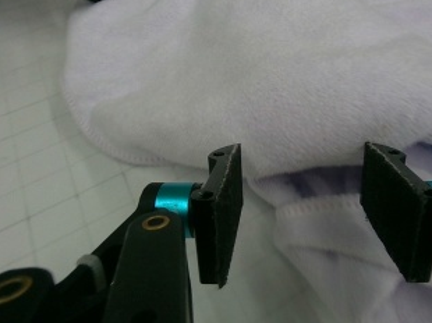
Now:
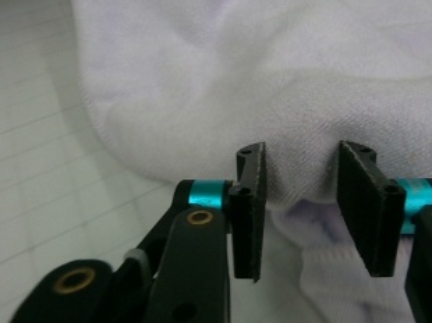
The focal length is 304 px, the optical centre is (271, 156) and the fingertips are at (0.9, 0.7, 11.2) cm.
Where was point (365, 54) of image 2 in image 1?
[336, 17]
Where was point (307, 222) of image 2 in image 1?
[280, 183]
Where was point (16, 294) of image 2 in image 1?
[12, 258]
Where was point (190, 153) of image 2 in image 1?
[168, 136]
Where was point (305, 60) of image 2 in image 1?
[280, 36]
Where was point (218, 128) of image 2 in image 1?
[193, 113]
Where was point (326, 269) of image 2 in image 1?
[295, 222]
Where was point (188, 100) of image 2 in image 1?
[166, 92]
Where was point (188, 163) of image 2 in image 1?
[169, 145]
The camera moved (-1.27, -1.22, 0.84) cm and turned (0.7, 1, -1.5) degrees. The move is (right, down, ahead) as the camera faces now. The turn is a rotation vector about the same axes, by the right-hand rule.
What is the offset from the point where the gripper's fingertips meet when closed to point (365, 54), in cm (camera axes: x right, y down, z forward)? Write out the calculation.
Match in image 1: (336, 17)
Lens distortion: small
Without the rotation = (336, 17) rotated by (-0.7, -1, 1.5) degrees = (334, 24)
Shift in x = 334 - 365 = -31 px
Pixels from centre = 334 - 271 = 63 px
Depth = (focal length * move right - pixels from centre * move ahead) / shift = (304 * (-1.27) - 63 * 0.84) / (-31) = (-386.08 - 52.92) / (-31) = -439 / (-31) = 14.2 cm
Right of the camera = (x - centre x) * depth / focal length = (365 - 271) * 14.2 / 304 = 4.4 cm
Down from the camera = (y - centre y) * depth / focal length = (54 - 156) * 14.2 / 304 = -4.8 cm
Offset = (right, down, depth) - fingertips = (4.4, -4.8, 14.2) - (0.9, 0.7, 11.2) = (3.5, -5.5, 3.0) cm
Is that point where the fingertips would close? no
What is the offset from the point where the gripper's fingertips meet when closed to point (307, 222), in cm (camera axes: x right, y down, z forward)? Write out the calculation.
Match in image 1: (280, 183)
Lens distortion: small
Without the rotation = (280, 183) rotated by (-0.7, -1, 1.5) degrees = (274, 187)
Shift in y = 187 - 222 = -35 px
Pixels from centre = 187 - 156 = 31 px
Depth = (focal length * move down - pixels from centre * move ahead) / shift = (304 * (-1.22) - 31 * 0.84) / (-35) = (-370.88 - 26.04) / (-35) = -396.92 / (-35) = 11.3 cm
Right of the camera = (x - centre x) * depth / focal length = (307 - 271) * 11.3 / 304 = 1.3 cm
Down from the camera = (y - centre y) * depth / focal length = (222 - 156) * 11.3 / 304 = 2.5 cm
Offset = (right, down, depth) - fingertips = (1.3, 2.5, 11.3) - (0.9, 0.7, 11.2) = (0.4, 1.8, 0.1) cm
Is that point where the fingertips would close? maybe
